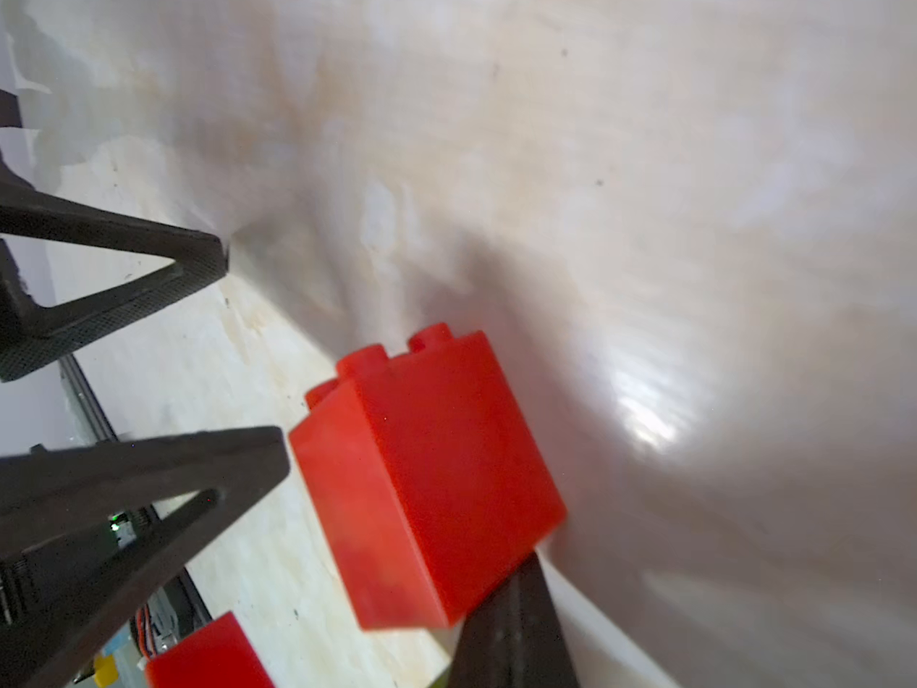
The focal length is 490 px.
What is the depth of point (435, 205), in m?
0.10
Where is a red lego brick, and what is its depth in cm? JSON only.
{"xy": [420, 463], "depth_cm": 8.2}
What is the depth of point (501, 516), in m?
0.09
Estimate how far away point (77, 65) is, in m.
0.28
